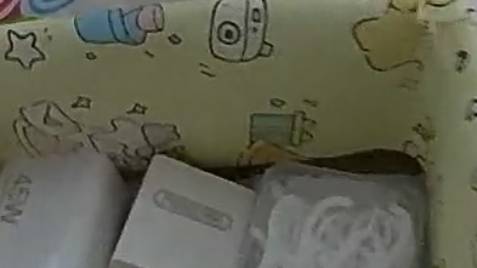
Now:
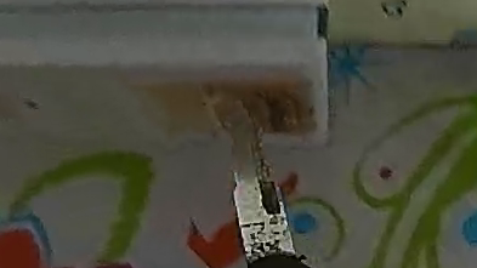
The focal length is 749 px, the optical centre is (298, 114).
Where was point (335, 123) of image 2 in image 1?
out of view
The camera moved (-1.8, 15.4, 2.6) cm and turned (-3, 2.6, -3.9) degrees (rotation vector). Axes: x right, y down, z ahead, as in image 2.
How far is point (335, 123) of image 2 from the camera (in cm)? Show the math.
Same point in image 1: out of view, so can't triangulate
Estimated depth: about 18.8 cm
